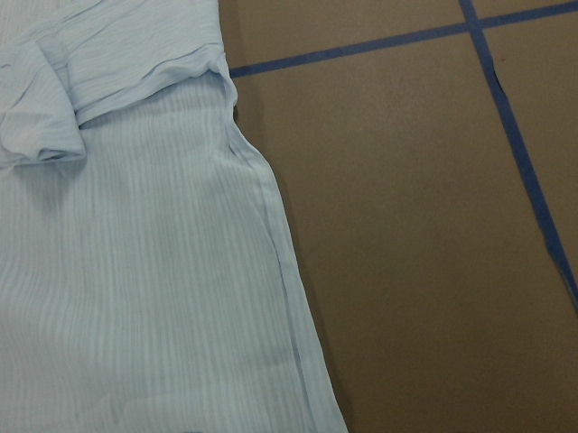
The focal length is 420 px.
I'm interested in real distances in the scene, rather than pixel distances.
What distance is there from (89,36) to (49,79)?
62mm

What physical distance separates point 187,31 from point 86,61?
0.319 feet

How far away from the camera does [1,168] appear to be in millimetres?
345

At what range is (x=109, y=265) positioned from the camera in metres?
0.302

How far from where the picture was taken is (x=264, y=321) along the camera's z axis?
27.4cm

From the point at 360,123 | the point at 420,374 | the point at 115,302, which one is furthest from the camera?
the point at 360,123

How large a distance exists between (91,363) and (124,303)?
0.139ft

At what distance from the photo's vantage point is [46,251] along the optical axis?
0.313 meters

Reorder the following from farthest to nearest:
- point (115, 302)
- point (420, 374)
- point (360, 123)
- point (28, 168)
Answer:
point (28, 168) → point (360, 123) → point (115, 302) → point (420, 374)

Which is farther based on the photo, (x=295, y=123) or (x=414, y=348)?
(x=295, y=123)

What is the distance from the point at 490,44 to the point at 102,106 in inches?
12.52

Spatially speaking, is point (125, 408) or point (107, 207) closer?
point (125, 408)

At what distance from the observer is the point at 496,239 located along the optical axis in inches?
10.78

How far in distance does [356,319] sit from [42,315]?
218 mm

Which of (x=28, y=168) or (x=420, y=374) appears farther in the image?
(x=28, y=168)

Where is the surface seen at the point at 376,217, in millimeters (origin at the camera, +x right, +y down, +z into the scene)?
(60, 2, 290)

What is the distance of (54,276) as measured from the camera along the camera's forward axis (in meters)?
0.304

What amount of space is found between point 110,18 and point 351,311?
1.143ft

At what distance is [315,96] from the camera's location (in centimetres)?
33.2

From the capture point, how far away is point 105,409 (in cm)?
26.6

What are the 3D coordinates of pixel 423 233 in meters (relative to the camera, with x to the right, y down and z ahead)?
(0.090, 0.012, 0.282)

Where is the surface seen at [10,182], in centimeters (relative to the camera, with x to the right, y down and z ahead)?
(-22.8, -2.6, 33.9)

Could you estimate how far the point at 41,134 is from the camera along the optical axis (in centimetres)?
31.5
